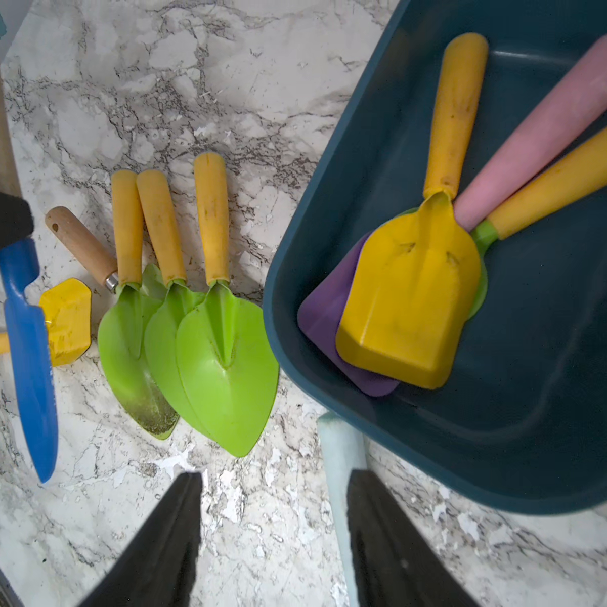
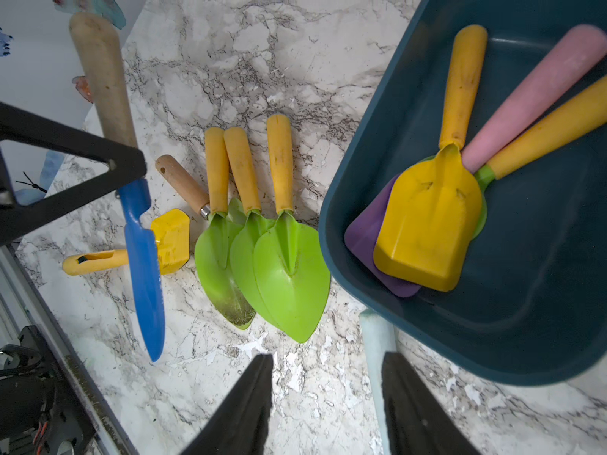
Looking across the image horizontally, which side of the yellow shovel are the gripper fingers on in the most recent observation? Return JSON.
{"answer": "left"}
